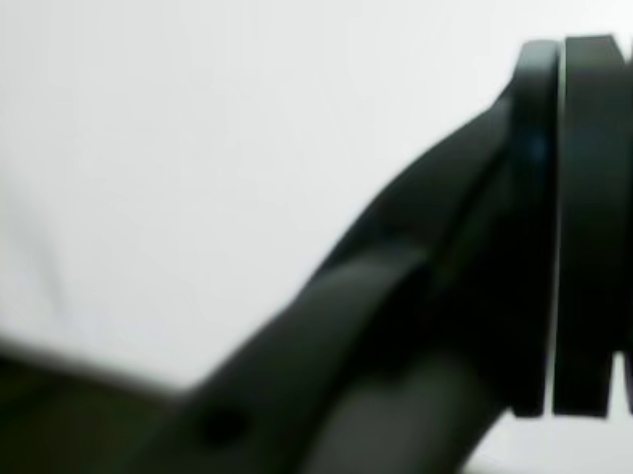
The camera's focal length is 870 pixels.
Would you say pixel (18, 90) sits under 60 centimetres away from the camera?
yes
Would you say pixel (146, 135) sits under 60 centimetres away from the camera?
yes
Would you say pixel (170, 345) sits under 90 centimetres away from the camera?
yes
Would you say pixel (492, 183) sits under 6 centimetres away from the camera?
no
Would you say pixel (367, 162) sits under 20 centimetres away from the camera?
no
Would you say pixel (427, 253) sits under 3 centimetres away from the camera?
no
